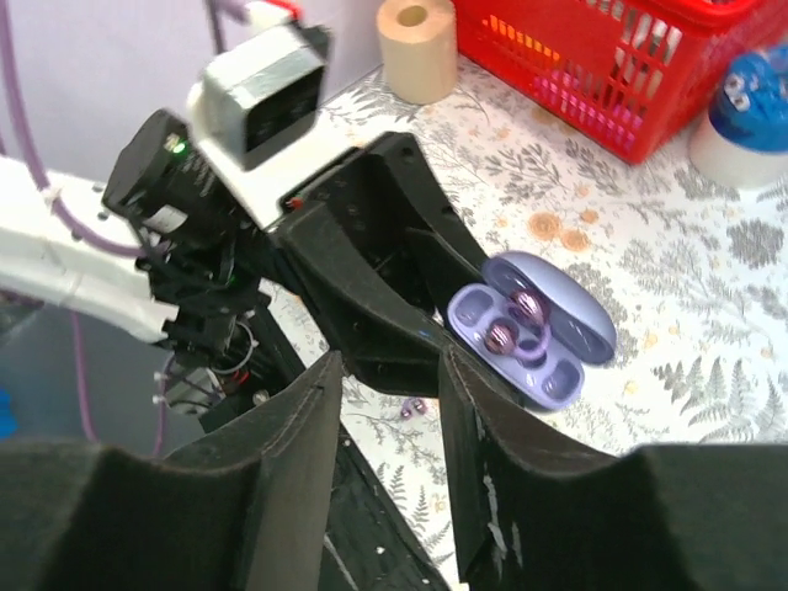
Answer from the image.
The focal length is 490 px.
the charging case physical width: 58 millimetres
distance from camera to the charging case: 194 millimetres
